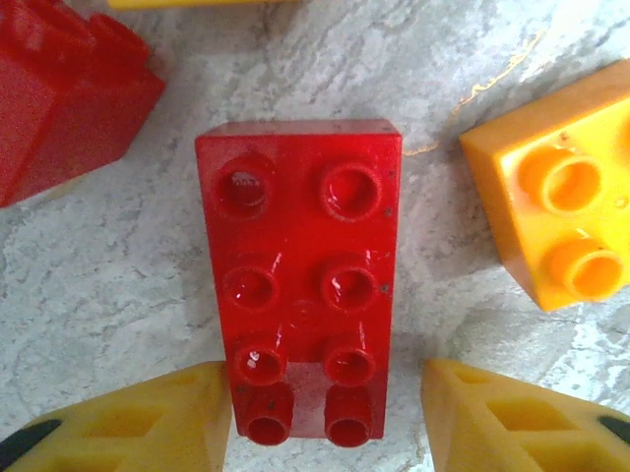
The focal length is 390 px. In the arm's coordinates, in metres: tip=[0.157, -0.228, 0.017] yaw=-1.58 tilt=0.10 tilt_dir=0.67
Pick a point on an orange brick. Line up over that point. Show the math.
Orange brick: pixel (551, 197)
Where the gripper would land: (325, 381)
Offset right in the picture ≈ 0.037 m
Offset up in the picture ≈ 0.050 m
Picture right, in the arm's axes = (cos(yaw), sin(yaw)) = (cos(-1.58), sin(-1.58)) = (-0.009, -1.000)
Picture up, in the arm's axes = (-sin(yaw), cos(yaw)) = (1.000, -0.009)
Move = offset right · picture right + offset up · picture up = 0.037 · (-0.009, -1.000) + 0.050 · (1.000, -0.009) = (0.050, -0.037) m
New position = tip + move = (0.157, -0.228) + (0.050, -0.037) = (0.207, -0.265) m
Length of the move = √(0.050² + (-0.037)²) = 0.062 m
Lined up before the move (within 0.02 m)? 0.062 ≥ 0.02, so no
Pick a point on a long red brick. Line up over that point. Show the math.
Long red brick: pixel (300, 266)
Where the gripper would land: (325, 381)
Offset right in the picture ≈ -0.003 m
Offset up in the picture ≈ 0.037 m
Picture right, in the arm's axes = (cos(yaw), sin(yaw)) = (cos(-1.58), sin(-1.58)) = (-0.009, -1.000)
Picture up, in the arm's axes = (-sin(yaw), cos(yaw)) = (1.000, -0.009)
Move = offset right · picture right + offset up · picture up = -0.003 · (-0.009, -1.000) + 0.037 · (1.000, -0.009) = (0.037, 0.003) m
New position = tip + move = (0.157, -0.228) + (0.037, 0.003) = (0.194, -0.225) m
Length of the move = √(0.037² + 0.003²) = 0.037 m
Lined up before the move (within 0.02 m)? 0.037 ≥ 0.02, so no
